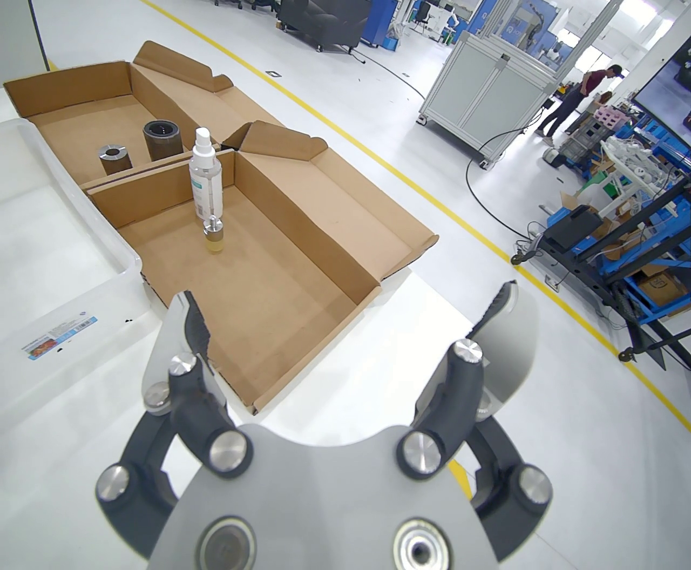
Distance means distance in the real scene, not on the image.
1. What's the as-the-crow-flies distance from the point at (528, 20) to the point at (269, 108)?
2358 millimeters.
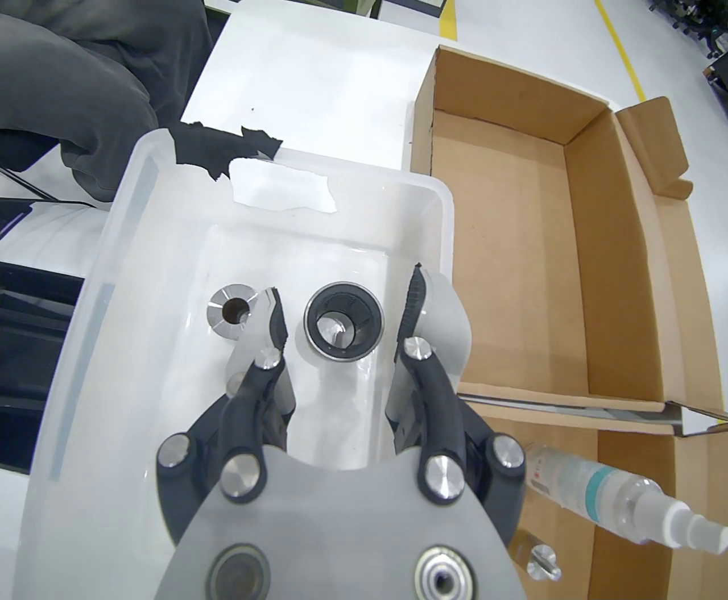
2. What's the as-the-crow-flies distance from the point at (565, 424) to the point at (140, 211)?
312 millimeters.
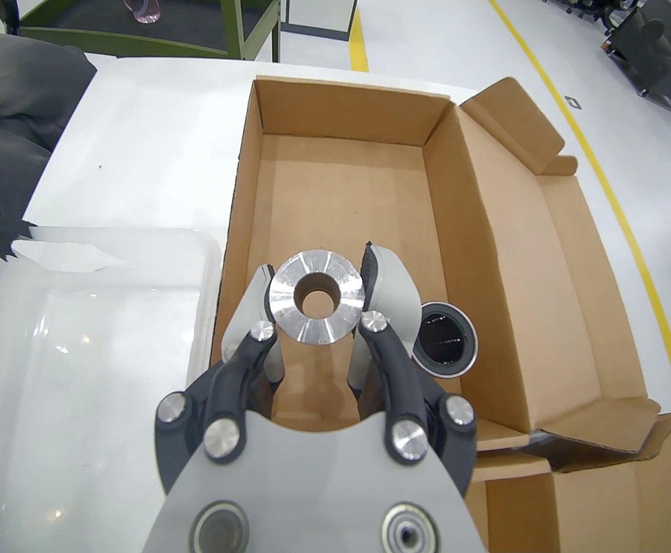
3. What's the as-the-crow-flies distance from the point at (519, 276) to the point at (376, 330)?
193 millimeters.
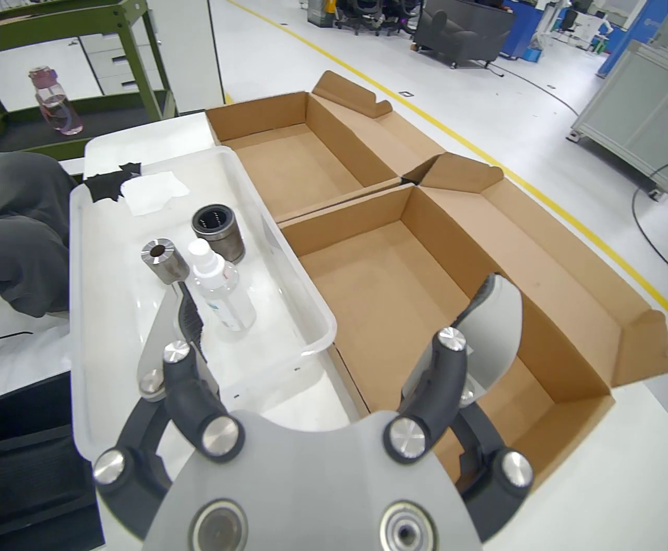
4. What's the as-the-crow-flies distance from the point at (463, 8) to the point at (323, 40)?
1655 millimeters.
